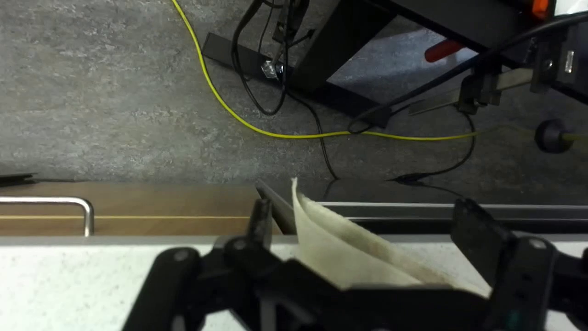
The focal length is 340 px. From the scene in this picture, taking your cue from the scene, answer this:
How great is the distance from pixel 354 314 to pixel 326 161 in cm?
102.5

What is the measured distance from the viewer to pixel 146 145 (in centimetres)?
104.1

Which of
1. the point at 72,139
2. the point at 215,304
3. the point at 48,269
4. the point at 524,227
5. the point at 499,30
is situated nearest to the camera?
the point at 215,304

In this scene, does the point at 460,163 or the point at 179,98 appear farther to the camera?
the point at 460,163

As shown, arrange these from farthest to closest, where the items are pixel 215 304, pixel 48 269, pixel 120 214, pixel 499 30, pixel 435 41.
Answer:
pixel 435 41 → pixel 120 214 → pixel 499 30 → pixel 48 269 → pixel 215 304

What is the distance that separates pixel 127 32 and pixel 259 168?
1.886 feet

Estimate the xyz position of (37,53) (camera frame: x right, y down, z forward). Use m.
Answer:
(-0.758, -0.332, 0.993)

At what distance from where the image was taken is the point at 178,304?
0.09 meters

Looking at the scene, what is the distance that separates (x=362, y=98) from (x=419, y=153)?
11.30 inches

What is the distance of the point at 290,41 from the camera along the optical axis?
0.34 meters

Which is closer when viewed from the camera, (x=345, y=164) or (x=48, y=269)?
(x=48, y=269)

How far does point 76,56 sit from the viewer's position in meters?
1.01

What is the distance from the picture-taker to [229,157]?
106.6 centimetres

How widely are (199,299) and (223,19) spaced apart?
1086 mm

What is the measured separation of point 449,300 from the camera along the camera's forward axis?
0.09 metres

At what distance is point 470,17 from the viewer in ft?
1.02

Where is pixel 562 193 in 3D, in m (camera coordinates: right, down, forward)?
(0.962, 0.100, 1.214)

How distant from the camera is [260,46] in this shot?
1.04 meters

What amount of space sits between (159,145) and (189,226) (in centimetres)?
79.8

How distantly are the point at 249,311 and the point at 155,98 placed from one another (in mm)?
1052

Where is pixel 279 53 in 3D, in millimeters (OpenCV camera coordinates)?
(-46, -341, 1016)

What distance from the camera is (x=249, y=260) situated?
10.6 cm

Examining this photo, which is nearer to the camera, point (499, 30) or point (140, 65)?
point (499, 30)
